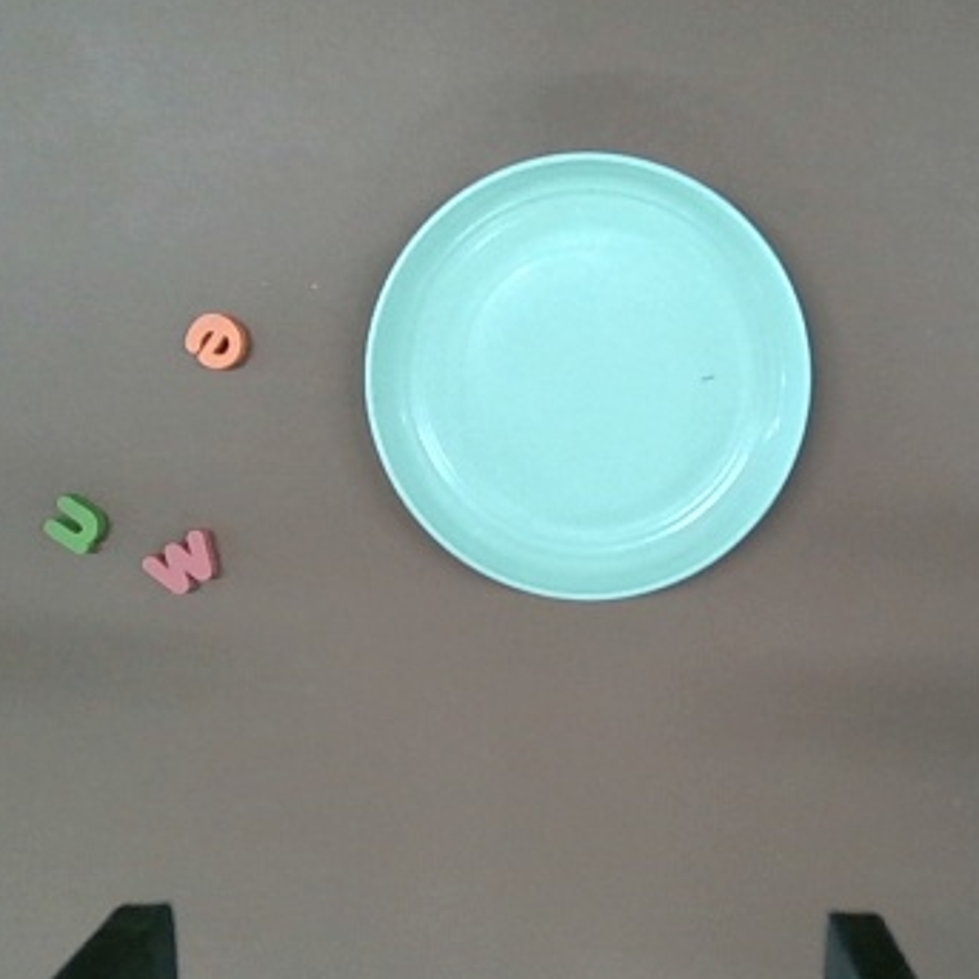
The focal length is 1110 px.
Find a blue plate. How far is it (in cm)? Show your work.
Pixel: (592, 352)
Opposite edges: (366, 376), (809, 376)
Span in pixels = 809 - 366 = 443 px
True span: about 19.8 cm
Depth = focal length * true span / span in pixels = 1110 * 19.8 / 443 = 49.6 cm
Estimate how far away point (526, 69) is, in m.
0.486
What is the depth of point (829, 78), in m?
0.479
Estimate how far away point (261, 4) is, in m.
0.484
